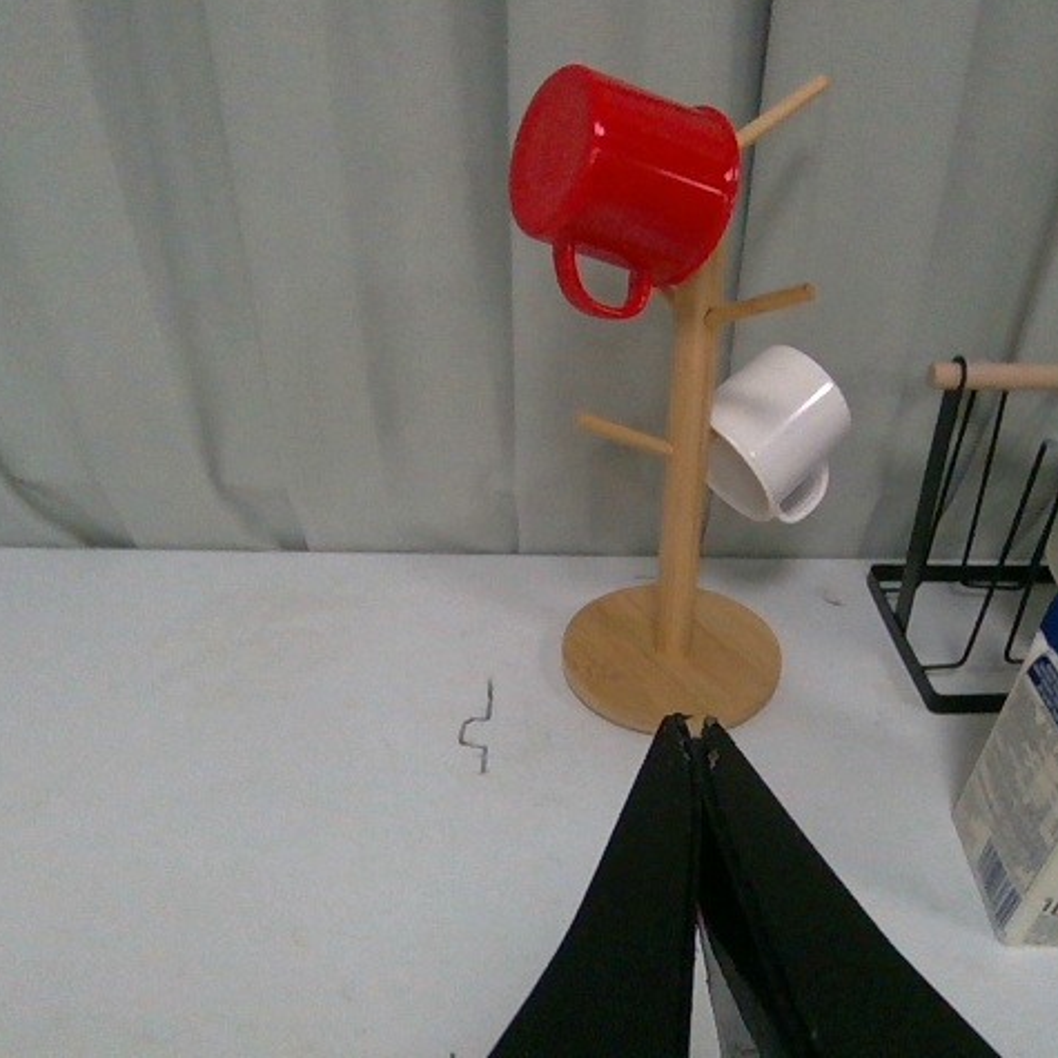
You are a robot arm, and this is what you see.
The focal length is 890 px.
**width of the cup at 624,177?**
3.6 inches

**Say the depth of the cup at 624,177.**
13.1 inches

